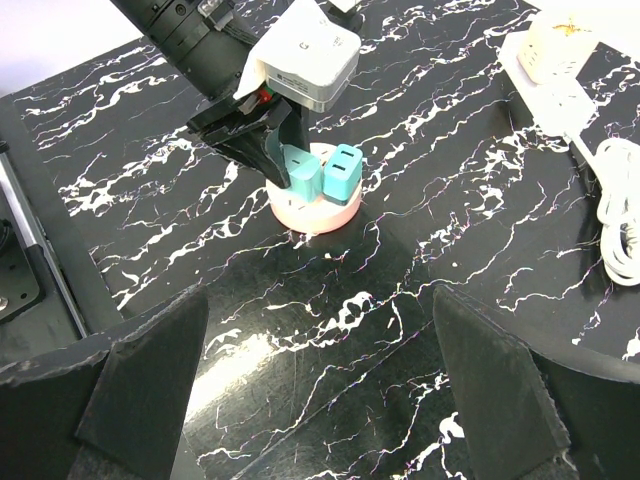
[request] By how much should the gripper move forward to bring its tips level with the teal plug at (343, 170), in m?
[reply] 0.198 m
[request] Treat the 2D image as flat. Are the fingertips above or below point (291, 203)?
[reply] below
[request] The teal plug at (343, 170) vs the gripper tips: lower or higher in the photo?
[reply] higher
